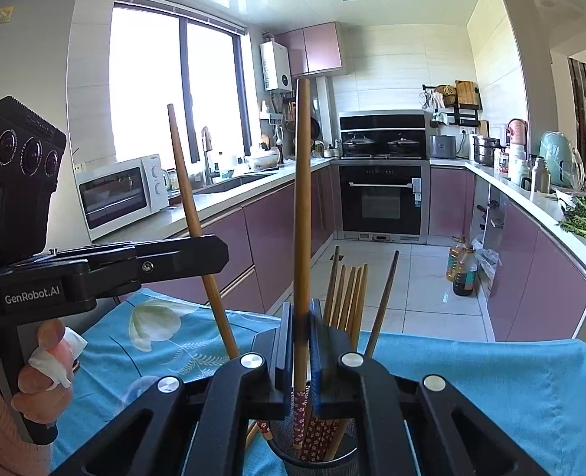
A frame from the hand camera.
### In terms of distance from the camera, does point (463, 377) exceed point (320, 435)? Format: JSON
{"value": true}

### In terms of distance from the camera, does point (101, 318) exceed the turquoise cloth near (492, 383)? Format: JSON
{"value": true}

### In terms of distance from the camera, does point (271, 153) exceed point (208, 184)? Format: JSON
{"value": true}

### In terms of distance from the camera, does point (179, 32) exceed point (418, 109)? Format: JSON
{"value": false}

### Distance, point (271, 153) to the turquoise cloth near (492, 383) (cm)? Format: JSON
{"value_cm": 214.2}

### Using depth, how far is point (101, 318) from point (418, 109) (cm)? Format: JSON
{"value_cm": 280.1}

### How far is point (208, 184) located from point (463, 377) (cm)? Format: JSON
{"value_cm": 163.5}

